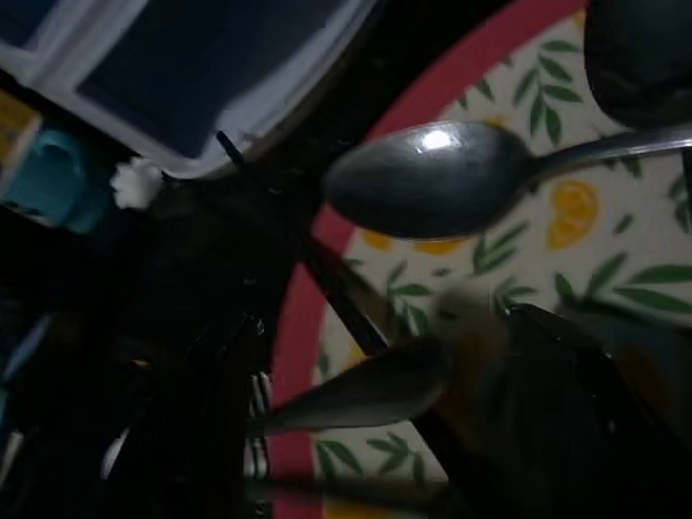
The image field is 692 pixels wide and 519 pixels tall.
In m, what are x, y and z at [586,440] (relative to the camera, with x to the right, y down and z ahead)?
(0.036, 0.027, 0.079)

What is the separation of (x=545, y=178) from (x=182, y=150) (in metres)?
0.240

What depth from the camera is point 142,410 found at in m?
0.074

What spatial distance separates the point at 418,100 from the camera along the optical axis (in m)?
0.176

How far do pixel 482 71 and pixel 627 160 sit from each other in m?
0.058

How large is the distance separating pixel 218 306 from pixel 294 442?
0.395 feet

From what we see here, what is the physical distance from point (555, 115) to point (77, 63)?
0.235 meters

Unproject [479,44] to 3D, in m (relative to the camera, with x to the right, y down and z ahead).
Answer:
(0.043, -0.069, 0.167)

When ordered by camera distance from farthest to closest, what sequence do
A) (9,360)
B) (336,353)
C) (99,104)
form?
(9,360)
(99,104)
(336,353)

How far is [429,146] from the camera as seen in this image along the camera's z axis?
156 millimetres

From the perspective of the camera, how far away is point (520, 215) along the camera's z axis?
0.143m

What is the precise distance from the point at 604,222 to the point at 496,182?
0.032 m

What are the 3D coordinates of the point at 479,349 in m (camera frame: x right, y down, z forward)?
(0.034, 0.023, 0.133)

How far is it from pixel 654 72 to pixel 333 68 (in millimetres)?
173

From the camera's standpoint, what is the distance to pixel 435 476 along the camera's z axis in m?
0.131

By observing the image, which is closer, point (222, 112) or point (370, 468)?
point (370, 468)

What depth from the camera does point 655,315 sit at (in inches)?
4.39

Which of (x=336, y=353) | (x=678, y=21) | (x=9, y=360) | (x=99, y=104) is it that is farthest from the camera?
(x=9, y=360)

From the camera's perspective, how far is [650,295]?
11.4cm

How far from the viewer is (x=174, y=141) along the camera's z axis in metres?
0.316

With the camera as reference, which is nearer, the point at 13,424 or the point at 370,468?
the point at 370,468

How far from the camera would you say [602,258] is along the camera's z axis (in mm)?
123

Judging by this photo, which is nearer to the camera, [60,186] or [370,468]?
[370,468]
